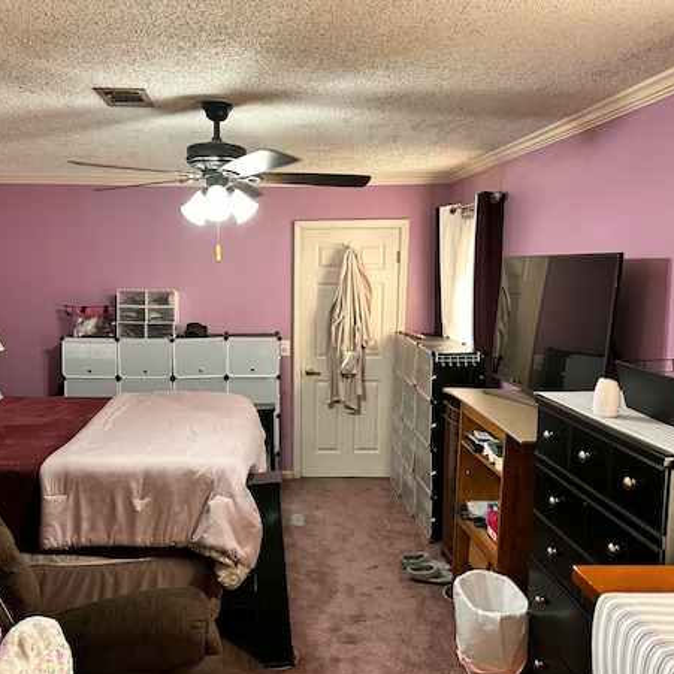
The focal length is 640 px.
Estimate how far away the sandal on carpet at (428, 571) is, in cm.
355.2
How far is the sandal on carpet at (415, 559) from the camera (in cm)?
373.8
